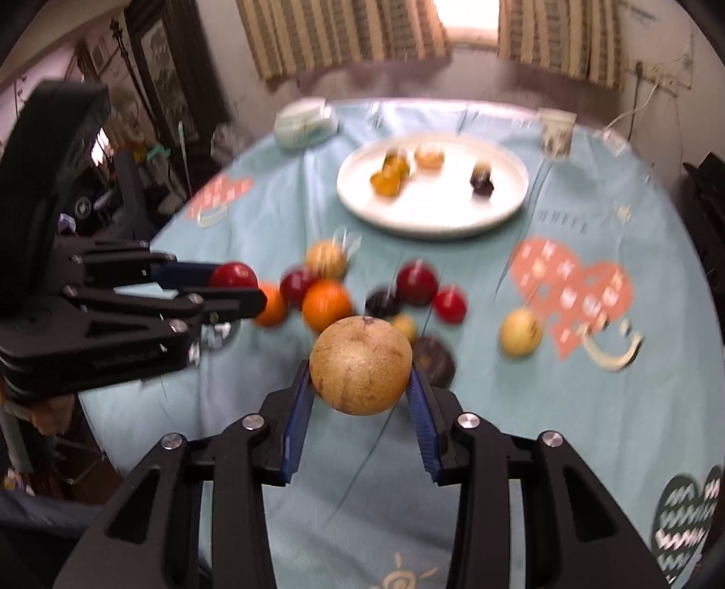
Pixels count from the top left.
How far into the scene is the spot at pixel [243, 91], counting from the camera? 120.8 cm.
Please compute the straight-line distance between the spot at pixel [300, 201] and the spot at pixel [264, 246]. 9.2 cm.
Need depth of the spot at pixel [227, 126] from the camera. 103.1 cm.
